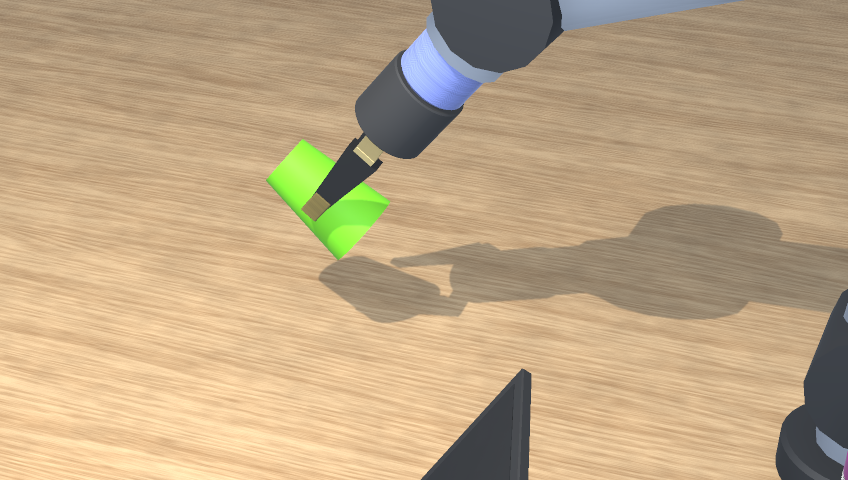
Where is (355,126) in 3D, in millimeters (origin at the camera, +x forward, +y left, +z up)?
(1678, 85, 140)

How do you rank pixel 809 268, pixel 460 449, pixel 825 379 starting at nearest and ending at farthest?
pixel 460 449, pixel 825 379, pixel 809 268

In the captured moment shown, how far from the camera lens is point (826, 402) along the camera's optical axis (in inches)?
40.77

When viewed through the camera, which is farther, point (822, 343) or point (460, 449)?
point (822, 343)

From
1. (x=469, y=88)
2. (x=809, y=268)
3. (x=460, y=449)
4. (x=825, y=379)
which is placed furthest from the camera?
(x=809, y=268)

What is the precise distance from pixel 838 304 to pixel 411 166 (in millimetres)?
622

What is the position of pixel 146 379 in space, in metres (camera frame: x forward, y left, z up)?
(1.211, 0.248, -0.125)

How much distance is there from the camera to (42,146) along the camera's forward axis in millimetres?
1610

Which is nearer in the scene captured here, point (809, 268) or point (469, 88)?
point (469, 88)

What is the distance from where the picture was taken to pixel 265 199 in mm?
1509

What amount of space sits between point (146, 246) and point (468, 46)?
1.688 ft

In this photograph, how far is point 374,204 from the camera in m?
1.21

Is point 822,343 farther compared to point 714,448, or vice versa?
point 714,448

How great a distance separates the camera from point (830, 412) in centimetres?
103.8

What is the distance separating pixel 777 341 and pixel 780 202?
0.945 ft

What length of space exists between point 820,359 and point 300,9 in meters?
1.20

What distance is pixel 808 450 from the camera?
1090 millimetres

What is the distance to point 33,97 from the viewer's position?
173.1cm

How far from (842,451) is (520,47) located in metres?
0.41

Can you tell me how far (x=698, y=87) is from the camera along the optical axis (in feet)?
5.93

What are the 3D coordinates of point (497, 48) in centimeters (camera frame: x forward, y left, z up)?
(103.5, -5.6, 14.6)

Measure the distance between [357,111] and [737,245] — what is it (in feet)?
1.65

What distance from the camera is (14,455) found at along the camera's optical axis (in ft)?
3.66
